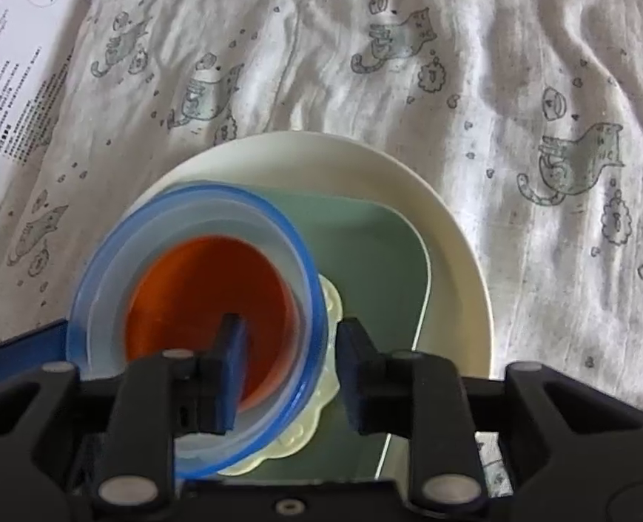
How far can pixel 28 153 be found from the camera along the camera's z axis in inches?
14.59

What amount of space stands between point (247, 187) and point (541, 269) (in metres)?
0.126

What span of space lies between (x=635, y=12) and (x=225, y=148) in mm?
204

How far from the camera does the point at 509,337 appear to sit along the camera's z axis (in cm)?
19.4

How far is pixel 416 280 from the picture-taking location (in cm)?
19.3

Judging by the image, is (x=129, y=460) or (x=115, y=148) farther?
(x=115, y=148)

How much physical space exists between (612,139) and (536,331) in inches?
3.28

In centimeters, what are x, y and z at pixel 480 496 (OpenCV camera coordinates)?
(1.9, 2.8, 5.9)

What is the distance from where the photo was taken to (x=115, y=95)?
0.312 m

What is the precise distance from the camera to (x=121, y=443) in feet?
0.217

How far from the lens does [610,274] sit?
18.7 cm

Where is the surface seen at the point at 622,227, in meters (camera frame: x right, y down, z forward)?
(0.116, -0.010, 0.190)

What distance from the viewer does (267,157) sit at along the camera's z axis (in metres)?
0.236

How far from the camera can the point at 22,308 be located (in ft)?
0.965

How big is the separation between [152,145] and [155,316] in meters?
0.146

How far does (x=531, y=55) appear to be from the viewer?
218mm

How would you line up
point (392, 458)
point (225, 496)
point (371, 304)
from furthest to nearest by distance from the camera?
point (371, 304), point (392, 458), point (225, 496)

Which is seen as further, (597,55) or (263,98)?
(263,98)

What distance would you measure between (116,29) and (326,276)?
247 mm

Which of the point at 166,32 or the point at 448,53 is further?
the point at 166,32

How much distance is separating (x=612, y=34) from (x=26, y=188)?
37.8cm

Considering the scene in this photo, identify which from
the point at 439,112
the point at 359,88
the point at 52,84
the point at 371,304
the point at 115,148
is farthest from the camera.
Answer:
the point at 52,84

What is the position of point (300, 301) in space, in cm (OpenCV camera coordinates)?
(-0.6, 1.1, 15.7)
